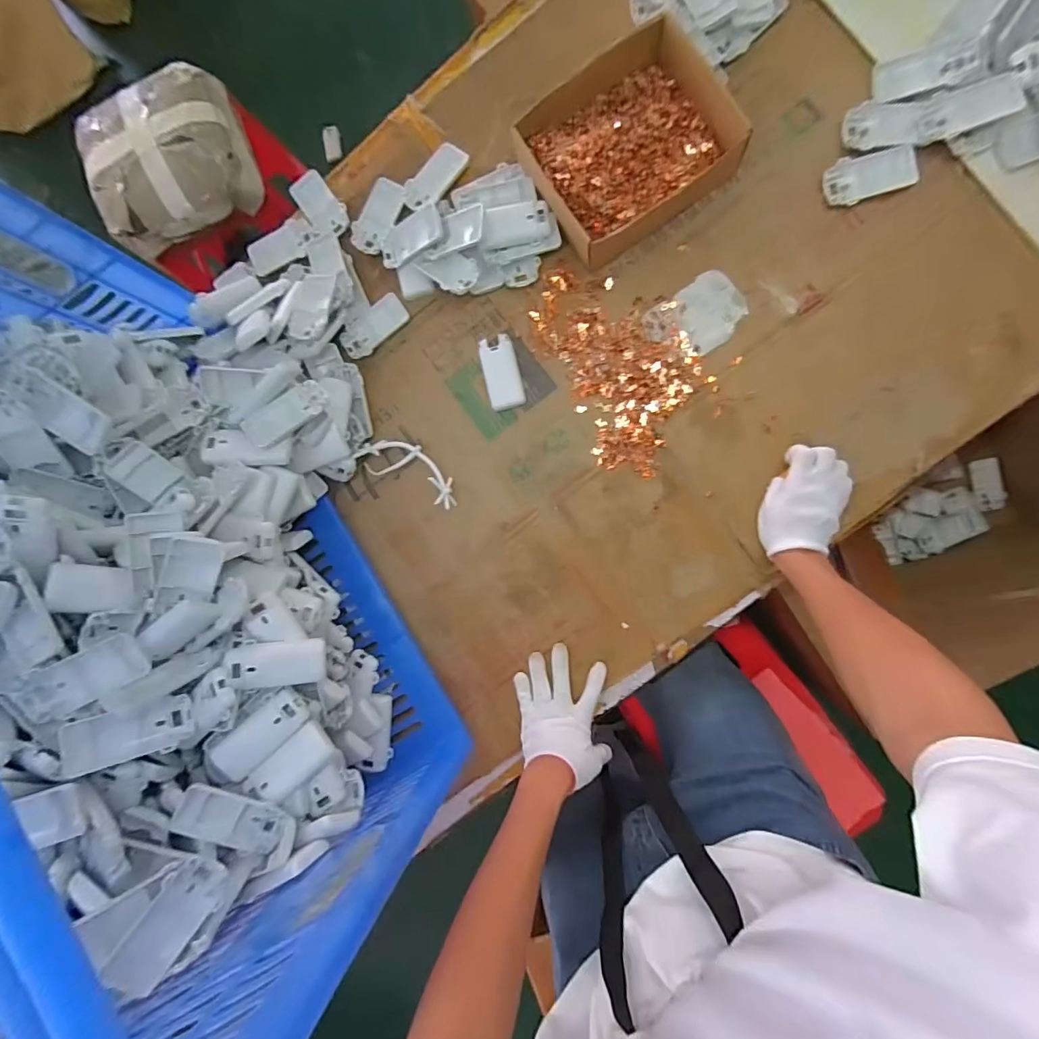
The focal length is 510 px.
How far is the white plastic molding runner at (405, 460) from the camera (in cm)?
66.4
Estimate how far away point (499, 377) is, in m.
0.646
